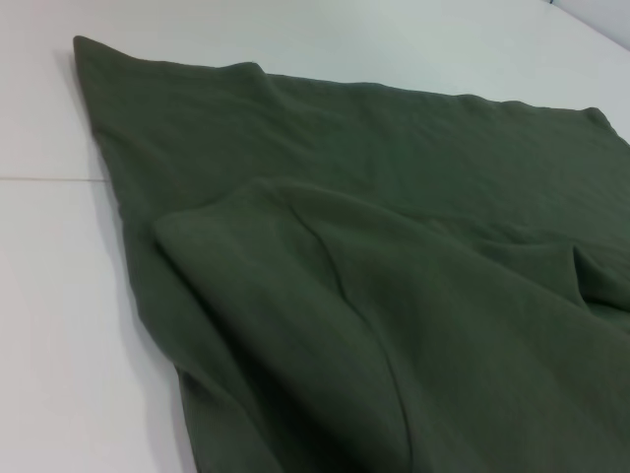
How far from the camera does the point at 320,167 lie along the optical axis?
389 millimetres

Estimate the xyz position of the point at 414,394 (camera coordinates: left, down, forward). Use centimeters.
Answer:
(-4.6, 6.6, 25.9)

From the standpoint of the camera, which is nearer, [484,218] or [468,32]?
[484,218]

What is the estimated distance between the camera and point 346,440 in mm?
231

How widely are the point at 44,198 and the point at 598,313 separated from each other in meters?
0.30

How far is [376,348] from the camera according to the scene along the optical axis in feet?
0.90

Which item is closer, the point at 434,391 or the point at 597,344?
the point at 434,391

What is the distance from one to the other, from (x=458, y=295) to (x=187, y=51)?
0.30 metres

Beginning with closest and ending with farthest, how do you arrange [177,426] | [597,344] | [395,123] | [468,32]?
[177,426]
[597,344]
[395,123]
[468,32]

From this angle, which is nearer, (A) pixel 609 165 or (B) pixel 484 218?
(B) pixel 484 218

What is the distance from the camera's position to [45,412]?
8.26 inches

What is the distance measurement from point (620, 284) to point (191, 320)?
26.6cm

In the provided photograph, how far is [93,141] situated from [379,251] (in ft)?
0.57

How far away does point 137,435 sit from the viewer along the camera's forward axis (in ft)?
0.70

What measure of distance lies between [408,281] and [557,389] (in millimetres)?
88

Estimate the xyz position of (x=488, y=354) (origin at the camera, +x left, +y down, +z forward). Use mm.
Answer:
(-88, 56, 294)

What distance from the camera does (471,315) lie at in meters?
0.31

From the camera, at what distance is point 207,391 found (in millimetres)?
228

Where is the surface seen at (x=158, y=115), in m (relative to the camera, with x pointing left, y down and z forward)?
(0.094, -0.079, 0.380)

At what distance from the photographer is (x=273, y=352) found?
255 millimetres

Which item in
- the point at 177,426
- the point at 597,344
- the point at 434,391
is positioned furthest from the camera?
the point at 597,344

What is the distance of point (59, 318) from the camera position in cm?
24.3

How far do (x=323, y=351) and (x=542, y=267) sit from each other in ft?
0.57
